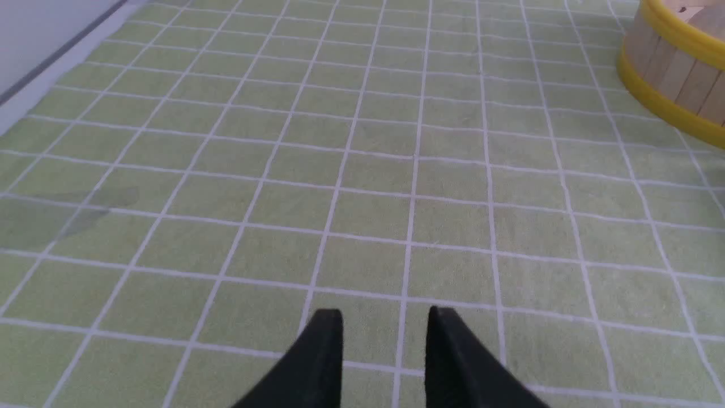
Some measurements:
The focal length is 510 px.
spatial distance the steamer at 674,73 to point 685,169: 78 mm.
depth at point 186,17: 513 mm.
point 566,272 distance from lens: 284 mm.
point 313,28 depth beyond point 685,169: 152 mm.
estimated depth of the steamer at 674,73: 382 mm.
